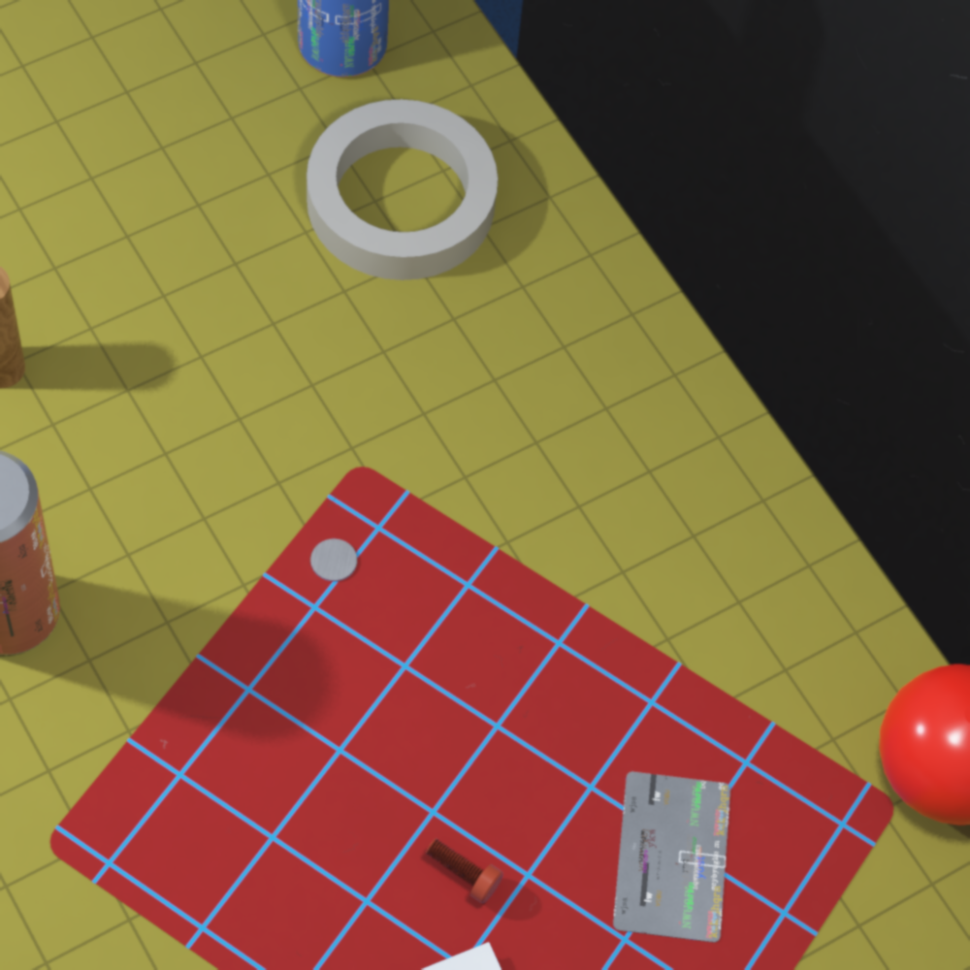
What's the distance to point column 309, row 172 from the camera position? Roughly is fine. Spell it out. one hundred fifty centimetres
depth of the coin at column 334, row 560
Roughly is fine. Spell it out. one hundred forty-one centimetres
I need to know if the bolt at column 467, row 870 is closer than 300 centimetres to the camera. Reply YES or NO. YES
